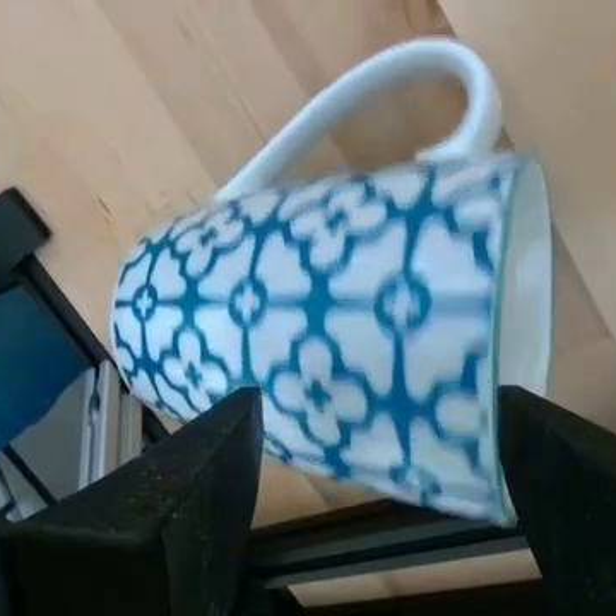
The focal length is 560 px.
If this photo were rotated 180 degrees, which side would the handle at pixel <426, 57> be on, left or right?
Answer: left
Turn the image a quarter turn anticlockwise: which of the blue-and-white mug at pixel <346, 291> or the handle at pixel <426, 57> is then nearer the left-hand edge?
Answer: the handle
